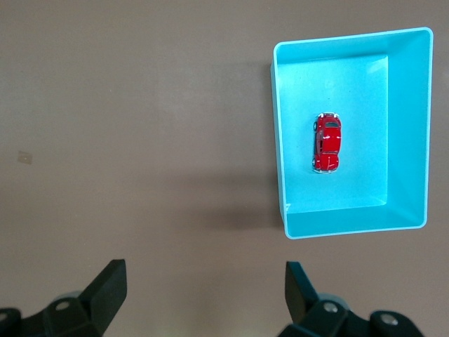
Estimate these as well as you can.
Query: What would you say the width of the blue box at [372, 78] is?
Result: 24.2 cm
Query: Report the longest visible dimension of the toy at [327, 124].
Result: 11.3 cm
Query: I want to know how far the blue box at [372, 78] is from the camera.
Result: 51.1 cm
